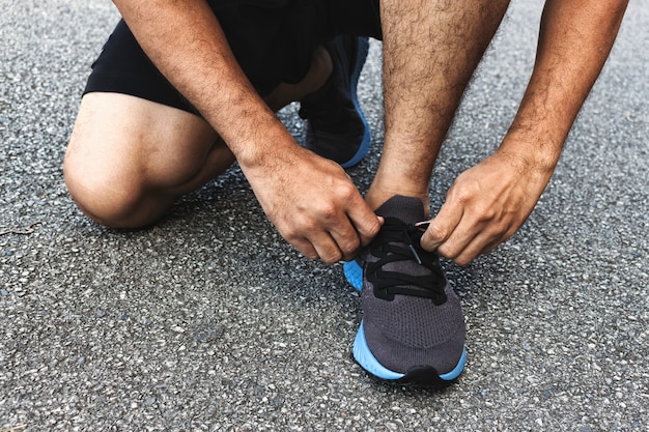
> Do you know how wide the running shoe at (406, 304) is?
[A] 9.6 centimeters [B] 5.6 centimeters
A
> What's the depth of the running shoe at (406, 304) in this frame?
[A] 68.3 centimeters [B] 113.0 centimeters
B
